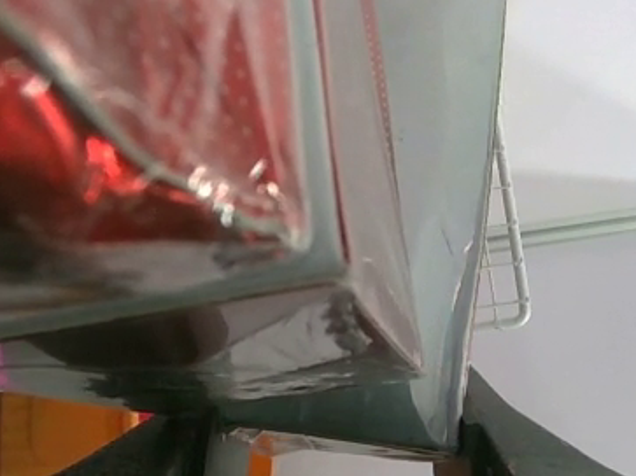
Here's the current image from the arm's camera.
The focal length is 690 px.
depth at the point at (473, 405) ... 107 millimeters
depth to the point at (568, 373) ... 961 millimeters
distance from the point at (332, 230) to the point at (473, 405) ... 56 millimeters
